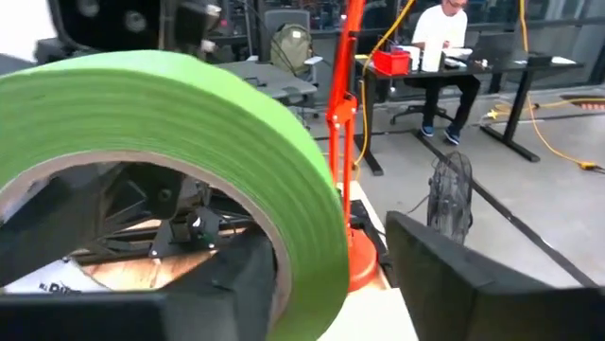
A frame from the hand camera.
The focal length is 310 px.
From the wrist cam's point of view, where is the green tape roll relative to the gripper's aim, horizontally and vertically (cm)? Answer: left by 4.8 cm / up by 4.6 cm
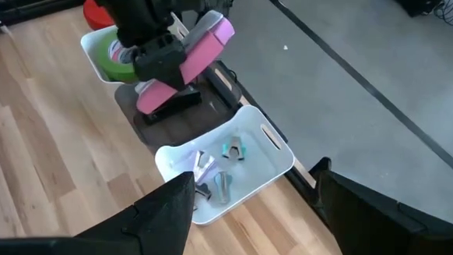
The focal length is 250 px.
From the wrist cam's point of view, where is the green tape relative to the gripper's aim, horizontally and vertically (cm)? Answer: left by 22.8 cm / up by 0.8 cm
